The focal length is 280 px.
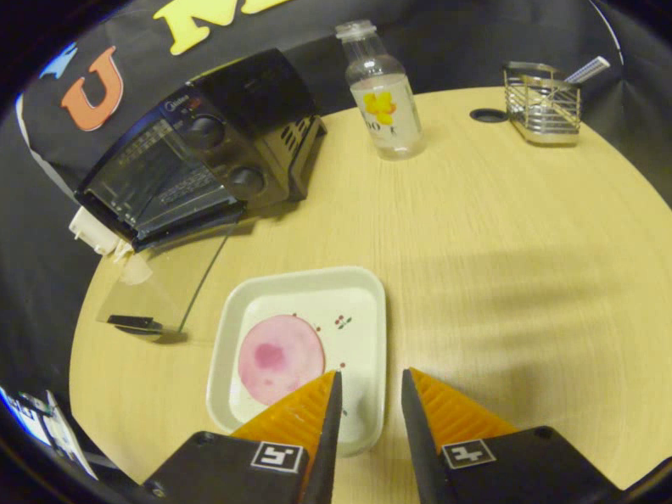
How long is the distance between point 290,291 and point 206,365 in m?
0.12

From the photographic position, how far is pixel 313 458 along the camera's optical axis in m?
0.07

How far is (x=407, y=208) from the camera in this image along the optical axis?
0.24 m

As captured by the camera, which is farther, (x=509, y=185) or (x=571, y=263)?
(x=509, y=185)

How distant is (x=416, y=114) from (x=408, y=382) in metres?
0.28

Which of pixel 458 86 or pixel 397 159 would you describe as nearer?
pixel 397 159

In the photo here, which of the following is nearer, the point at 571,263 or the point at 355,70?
the point at 571,263

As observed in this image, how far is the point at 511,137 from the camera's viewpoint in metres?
0.25

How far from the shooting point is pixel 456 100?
35.8cm

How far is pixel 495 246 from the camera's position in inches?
6.99

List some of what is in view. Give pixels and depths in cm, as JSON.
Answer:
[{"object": "square white tray", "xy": [363, 296], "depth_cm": 19.4}, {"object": "round pink food slice", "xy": [282, 358], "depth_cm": 18.5}, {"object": "pale wooden tabletop", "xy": [541, 279], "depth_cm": 14.7}]

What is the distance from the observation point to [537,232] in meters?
0.17

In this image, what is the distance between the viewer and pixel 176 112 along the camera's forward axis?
0.18 metres

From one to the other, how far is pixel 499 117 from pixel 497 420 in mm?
392

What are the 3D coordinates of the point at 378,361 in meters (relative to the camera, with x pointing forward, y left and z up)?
(0.151, -0.025, -0.075)

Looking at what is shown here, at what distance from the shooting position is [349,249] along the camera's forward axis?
232 mm

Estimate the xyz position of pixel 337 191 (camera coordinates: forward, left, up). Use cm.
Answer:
(29.4, -0.1, 7.6)

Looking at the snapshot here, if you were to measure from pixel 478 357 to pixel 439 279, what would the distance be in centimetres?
6.8
